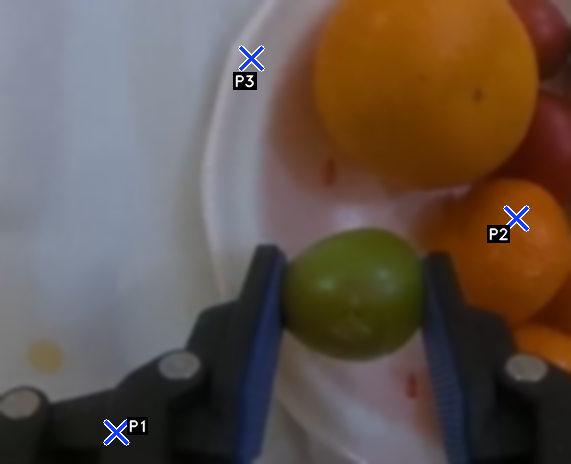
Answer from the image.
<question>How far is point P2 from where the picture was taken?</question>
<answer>Roughly 13.4 cm.</answer>
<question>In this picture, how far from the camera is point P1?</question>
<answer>Roughly 7.1 cm.</answer>
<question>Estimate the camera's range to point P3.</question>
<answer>Roughly 14.4 cm.</answer>
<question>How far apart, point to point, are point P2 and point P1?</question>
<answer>Roughly 11.1 cm.</answer>
